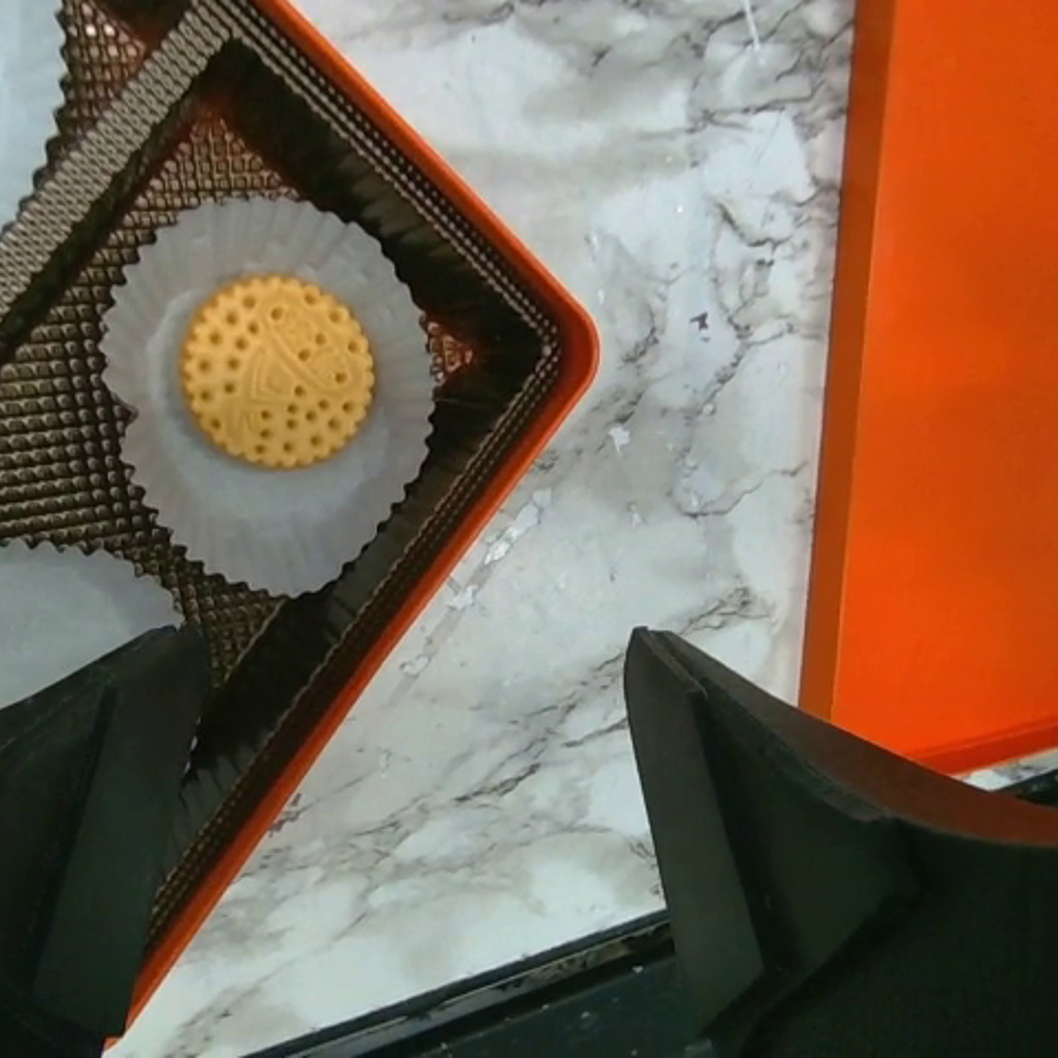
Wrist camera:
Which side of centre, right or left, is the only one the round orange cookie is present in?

left

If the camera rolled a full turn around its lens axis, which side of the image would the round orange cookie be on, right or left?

left

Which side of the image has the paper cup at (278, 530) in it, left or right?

left

